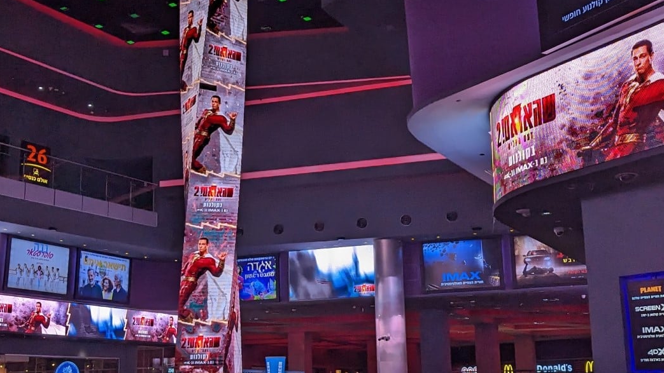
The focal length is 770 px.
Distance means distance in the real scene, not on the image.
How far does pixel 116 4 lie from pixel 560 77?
15.7 meters

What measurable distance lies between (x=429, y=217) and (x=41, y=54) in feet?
37.9

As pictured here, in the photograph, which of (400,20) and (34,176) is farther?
(34,176)

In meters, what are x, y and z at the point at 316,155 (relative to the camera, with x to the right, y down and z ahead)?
(-0.48, -0.89, 22.83)

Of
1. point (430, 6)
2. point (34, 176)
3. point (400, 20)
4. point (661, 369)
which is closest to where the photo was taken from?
point (661, 369)

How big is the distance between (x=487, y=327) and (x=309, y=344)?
686 centimetres

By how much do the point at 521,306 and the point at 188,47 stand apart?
46.4 ft

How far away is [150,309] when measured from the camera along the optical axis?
2494 cm

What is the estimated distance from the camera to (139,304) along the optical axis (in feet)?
81.1

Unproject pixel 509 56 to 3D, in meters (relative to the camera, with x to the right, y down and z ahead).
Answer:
(1.80, -1.32, 8.05)

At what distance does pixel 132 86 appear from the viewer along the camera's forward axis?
23.2 metres

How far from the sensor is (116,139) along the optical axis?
82.2 feet

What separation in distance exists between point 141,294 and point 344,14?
16.4 metres

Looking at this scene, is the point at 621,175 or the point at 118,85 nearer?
the point at 621,175

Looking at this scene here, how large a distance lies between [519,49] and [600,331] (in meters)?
2.92

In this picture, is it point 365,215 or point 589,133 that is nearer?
point 589,133

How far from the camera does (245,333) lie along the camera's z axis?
33.4 meters

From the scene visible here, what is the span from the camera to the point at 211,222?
15.3 m

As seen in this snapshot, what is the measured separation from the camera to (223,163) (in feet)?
50.7

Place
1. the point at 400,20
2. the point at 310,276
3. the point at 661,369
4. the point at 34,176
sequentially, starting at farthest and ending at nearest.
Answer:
the point at 310,276, the point at 34,176, the point at 400,20, the point at 661,369

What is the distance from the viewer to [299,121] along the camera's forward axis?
23247 mm

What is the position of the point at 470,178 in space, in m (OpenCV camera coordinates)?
(3.81, -0.22, 21.64)

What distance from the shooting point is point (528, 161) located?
8.06 metres
